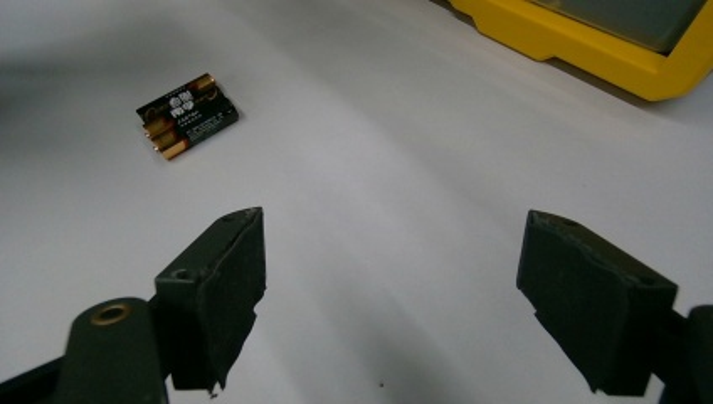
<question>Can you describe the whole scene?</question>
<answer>Two dark gripper fingers reach in over a plain pale surface from the lower left and lower right. A small black and copper-coloured pack of batteries lies toward the upper left, and part of a yellow-framed object shows in the upper right corner.</answer>
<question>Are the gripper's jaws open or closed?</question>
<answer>Open</answer>
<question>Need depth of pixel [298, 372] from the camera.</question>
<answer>I'd say 13.8 centimetres.</answer>
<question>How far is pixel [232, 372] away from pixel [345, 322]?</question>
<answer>Approximately 4.7 centimetres.</answer>
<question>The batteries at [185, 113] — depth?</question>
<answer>Depth: 21.6 centimetres.</answer>
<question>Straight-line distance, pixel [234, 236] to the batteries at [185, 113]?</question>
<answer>They're about 17.0 centimetres apart.</answer>
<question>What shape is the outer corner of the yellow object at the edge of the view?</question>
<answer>The corner is rounded.</answer>
